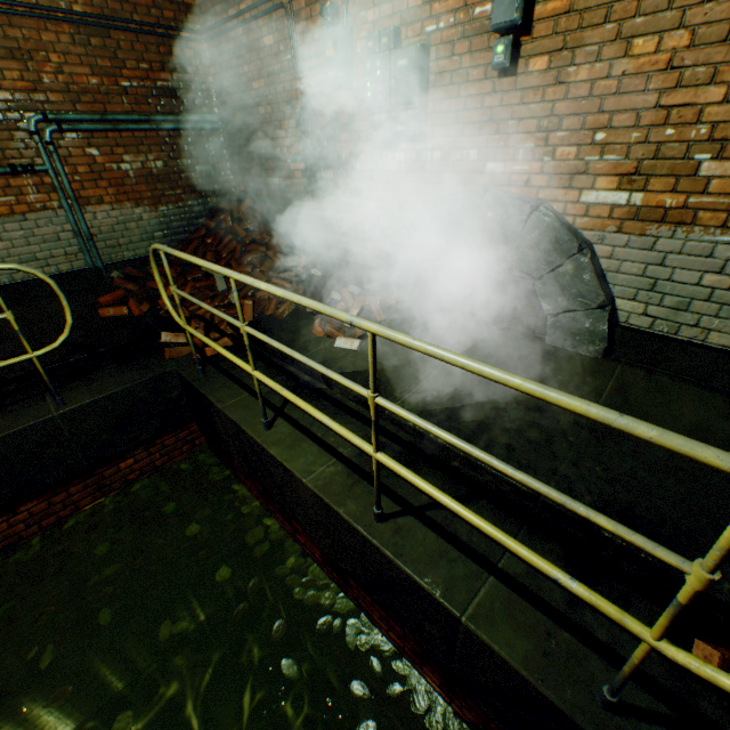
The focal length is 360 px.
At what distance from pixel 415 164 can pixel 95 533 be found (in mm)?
5160

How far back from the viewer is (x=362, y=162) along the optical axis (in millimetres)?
3975

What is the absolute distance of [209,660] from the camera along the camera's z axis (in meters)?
5.48

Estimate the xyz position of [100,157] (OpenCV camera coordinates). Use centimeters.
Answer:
(-340, -267, 470)

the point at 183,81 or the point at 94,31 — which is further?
the point at 183,81

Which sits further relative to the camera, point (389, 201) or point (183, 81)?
point (183, 81)

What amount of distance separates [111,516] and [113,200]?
13.3 ft

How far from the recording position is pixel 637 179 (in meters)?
2.43

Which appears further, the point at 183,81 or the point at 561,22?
the point at 183,81

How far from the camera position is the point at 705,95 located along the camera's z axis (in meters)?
2.08

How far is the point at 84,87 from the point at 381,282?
428cm

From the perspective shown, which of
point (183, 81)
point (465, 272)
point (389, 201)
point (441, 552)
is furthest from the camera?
point (183, 81)

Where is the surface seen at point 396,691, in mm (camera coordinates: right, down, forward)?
(213, 2217, 2477)

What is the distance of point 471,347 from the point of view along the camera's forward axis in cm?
339

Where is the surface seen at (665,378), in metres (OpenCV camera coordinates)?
(2.14, 0.09, 2.60)

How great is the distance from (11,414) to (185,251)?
323 cm

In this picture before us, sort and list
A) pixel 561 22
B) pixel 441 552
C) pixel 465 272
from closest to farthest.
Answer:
1. pixel 441 552
2. pixel 561 22
3. pixel 465 272

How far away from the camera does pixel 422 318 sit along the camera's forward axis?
151 inches

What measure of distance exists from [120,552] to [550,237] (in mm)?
5565

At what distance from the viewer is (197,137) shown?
5.39m

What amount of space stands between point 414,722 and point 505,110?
5085mm

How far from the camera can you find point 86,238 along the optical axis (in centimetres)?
487

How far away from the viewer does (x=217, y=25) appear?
4680 millimetres
